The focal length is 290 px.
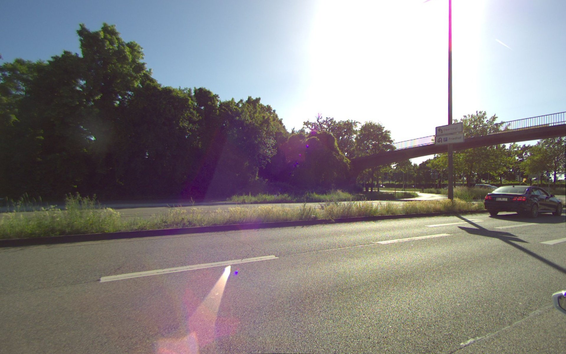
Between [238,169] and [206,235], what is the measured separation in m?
21.7

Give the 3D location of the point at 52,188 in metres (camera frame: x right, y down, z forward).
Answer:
(-17.63, 0.70, 22.04)

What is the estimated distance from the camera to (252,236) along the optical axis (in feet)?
28.1

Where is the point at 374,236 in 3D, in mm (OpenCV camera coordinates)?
(2611, 1622, 8506)

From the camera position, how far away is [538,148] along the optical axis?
6450cm

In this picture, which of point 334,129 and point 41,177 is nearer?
point 41,177

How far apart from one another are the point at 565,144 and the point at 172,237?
79.2 metres

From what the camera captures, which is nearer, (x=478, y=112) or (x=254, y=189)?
(x=254, y=189)

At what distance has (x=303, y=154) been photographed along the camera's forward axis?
34.8m

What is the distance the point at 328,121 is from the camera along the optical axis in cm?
5997

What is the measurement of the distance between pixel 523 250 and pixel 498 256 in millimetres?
1120

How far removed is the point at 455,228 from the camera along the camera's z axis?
396 inches

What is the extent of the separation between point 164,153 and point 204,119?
8.92 m

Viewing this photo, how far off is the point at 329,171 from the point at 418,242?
2823 cm

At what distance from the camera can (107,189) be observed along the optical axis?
80.0ft

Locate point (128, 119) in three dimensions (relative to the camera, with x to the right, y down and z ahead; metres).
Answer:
(-13.06, -4.80, 24.14)

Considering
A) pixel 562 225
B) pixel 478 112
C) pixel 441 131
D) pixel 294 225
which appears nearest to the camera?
pixel 294 225

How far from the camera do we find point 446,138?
15.9 meters

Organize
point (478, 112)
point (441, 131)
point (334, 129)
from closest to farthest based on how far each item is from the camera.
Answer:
point (441, 131), point (478, 112), point (334, 129)

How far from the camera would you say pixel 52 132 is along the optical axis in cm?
2339

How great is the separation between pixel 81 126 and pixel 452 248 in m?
30.3

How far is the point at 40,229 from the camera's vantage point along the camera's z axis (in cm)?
709

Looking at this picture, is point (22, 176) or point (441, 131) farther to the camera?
point (22, 176)
